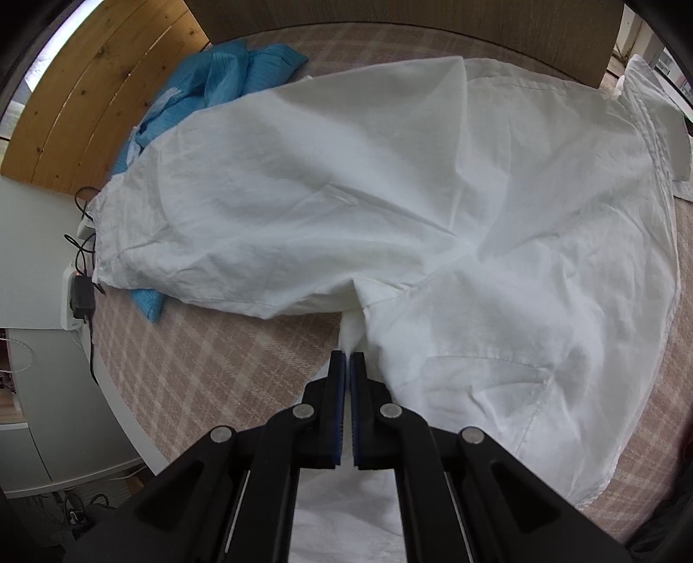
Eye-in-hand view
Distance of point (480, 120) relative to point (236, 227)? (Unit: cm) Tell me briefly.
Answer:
Between point (236, 227) and point (480, 120), the distance is 18.8 cm.
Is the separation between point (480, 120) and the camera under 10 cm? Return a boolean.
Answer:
False
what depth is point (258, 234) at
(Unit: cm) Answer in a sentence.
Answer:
Relative to the camera, point (258, 234) sits at a depth of 16.5 cm.
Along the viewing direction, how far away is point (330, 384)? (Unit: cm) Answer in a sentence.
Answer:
Relative to the camera, point (330, 384) sits at a depth of 9.4 cm.
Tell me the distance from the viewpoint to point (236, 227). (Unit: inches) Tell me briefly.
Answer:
The z-distance from the camera to point (236, 227) is 6.8 in.
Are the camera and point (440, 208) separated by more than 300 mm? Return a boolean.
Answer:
False
